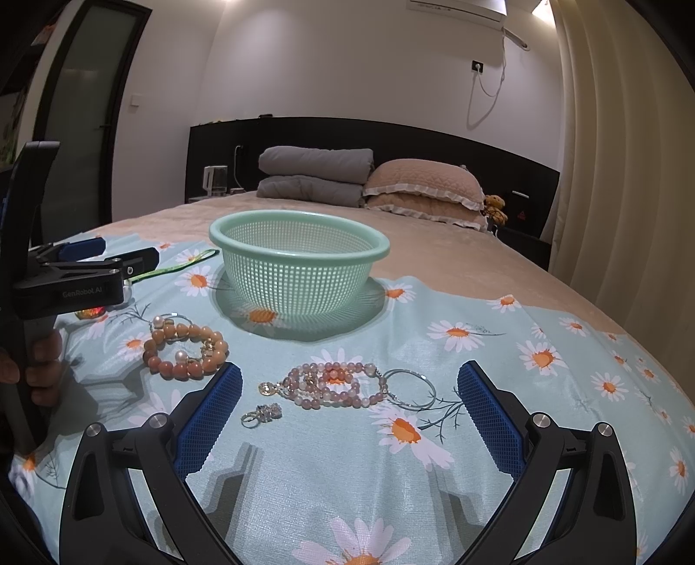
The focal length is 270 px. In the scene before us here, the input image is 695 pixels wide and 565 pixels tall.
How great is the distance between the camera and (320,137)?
1.63 m

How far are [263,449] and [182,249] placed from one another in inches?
14.90

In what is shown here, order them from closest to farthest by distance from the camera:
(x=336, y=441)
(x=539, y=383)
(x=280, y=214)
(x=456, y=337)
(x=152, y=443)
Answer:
(x=152, y=443)
(x=336, y=441)
(x=539, y=383)
(x=456, y=337)
(x=280, y=214)

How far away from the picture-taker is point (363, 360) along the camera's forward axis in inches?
8.66

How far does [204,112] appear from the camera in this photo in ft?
5.67

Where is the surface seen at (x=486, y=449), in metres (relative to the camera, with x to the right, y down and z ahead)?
(0.092, 0.105, 0.135)

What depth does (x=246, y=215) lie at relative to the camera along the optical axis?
1.106 feet

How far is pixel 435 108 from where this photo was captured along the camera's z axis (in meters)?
1.46

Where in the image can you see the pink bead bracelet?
(335, 385)

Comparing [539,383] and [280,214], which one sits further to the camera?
[280,214]

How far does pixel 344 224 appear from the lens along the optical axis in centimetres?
37.4

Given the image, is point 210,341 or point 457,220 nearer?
point 210,341

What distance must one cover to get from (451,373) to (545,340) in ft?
0.47

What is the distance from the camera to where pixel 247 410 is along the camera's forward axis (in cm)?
15.1

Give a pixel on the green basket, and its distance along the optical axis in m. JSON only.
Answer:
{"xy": [300, 244], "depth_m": 0.398}

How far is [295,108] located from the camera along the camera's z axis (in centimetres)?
162.4

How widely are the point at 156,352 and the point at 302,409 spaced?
0.13 metres

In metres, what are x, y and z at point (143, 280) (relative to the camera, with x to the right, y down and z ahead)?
(-0.266, -0.012, 0.277)

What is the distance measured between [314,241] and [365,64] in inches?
73.16
